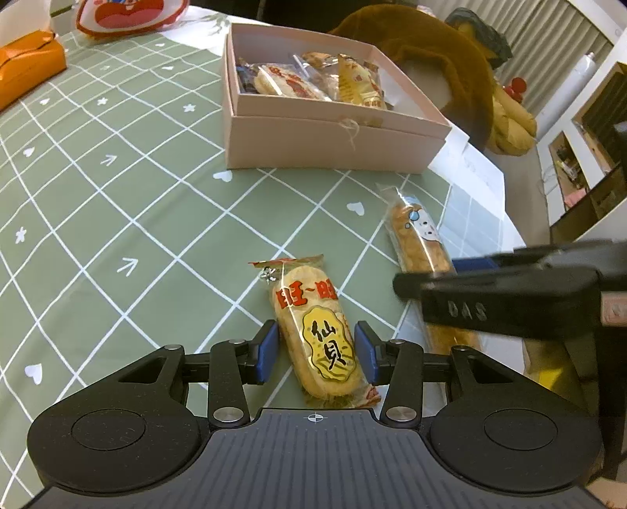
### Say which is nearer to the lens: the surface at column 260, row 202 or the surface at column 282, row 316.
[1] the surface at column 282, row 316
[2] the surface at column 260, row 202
[1] the surface at column 282, row 316

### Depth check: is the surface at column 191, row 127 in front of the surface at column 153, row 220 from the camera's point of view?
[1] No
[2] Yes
[1] No

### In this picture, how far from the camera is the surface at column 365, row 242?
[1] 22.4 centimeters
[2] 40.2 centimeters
[1] 22.4 centimeters

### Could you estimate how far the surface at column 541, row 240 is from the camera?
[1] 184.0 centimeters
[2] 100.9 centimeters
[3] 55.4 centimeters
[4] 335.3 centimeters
[1] 184.0 centimeters

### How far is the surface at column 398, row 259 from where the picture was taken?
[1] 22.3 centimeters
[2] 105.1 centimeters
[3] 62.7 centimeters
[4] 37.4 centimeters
[1] 22.3 centimeters

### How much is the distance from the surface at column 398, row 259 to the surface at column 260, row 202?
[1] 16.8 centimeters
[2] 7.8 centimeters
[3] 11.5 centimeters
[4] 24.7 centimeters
[3] 11.5 centimeters

